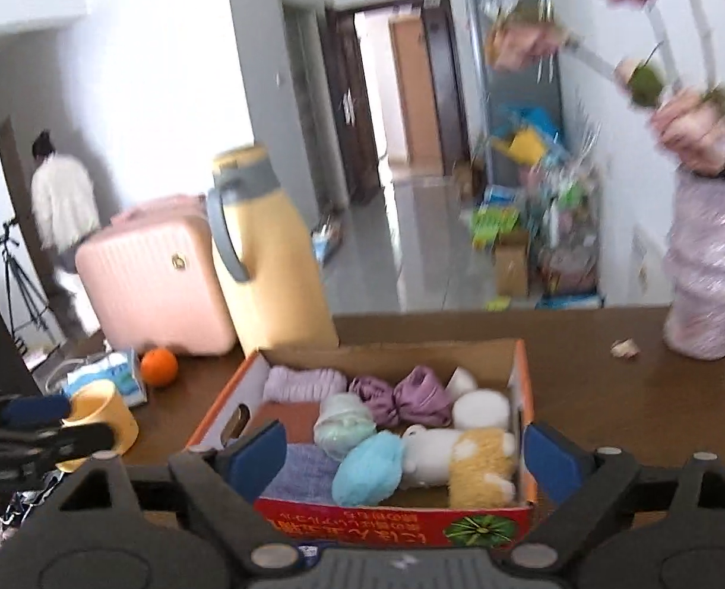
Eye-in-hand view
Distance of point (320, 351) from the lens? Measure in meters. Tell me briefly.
The depth of point (320, 351) is 0.540 meters.
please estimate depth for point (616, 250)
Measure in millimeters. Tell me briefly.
In camera coordinates, point (616, 250) has a depth of 1598 millimeters.
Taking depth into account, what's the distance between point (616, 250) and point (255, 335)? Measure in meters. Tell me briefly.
Point (616, 250) and point (255, 335) sit about 1.572 meters from each other.
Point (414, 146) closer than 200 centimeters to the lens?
no
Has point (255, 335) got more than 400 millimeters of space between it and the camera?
yes
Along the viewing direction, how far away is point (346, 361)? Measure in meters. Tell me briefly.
The z-distance from the camera to point (346, 361) is 0.531 meters.
